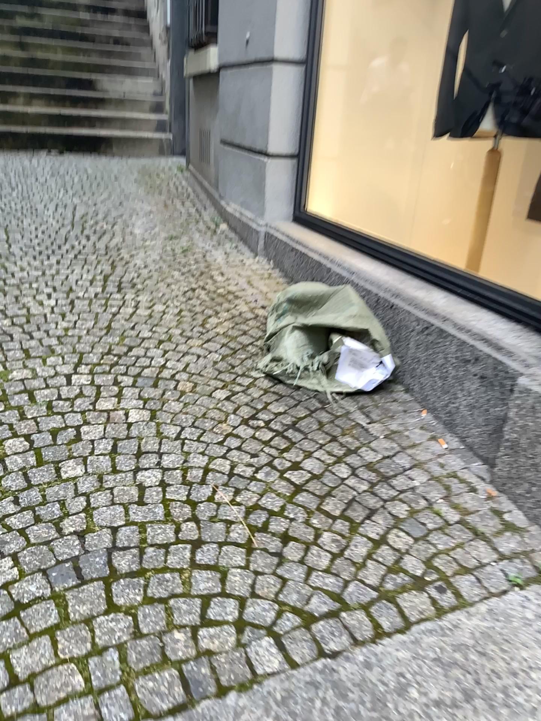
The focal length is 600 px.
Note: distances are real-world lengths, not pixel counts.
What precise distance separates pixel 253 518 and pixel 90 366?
83cm

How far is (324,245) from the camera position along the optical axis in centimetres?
240

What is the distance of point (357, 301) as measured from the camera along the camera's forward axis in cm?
192

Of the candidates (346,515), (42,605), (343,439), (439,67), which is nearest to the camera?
(42,605)

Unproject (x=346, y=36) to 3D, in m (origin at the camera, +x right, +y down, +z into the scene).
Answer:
(0.36, -1.46, 2.79)

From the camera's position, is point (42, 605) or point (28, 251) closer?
point (42, 605)

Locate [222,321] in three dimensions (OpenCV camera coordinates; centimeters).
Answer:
(-17, -12, 224)

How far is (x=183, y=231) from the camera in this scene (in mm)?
3207

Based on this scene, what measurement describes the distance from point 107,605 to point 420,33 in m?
2.89

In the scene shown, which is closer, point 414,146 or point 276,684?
point 276,684

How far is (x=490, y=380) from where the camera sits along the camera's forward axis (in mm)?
1526

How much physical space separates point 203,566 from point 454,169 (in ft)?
7.58

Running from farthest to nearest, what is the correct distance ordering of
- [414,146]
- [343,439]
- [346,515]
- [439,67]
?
1. [414,146]
2. [439,67]
3. [343,439]
4. [346,515]

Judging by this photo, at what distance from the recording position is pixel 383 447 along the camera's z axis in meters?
1.60

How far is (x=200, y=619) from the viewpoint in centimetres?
107

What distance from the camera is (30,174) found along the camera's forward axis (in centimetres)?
418

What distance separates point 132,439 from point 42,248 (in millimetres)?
1638

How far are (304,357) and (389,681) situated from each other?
1.02m

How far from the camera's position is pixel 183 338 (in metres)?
2.10

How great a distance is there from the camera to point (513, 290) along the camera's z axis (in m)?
2.07

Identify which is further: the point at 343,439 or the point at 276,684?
the point at 343,439

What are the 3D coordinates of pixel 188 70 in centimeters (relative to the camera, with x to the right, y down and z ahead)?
(-55, -193, 412)

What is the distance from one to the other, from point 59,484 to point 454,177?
228cm
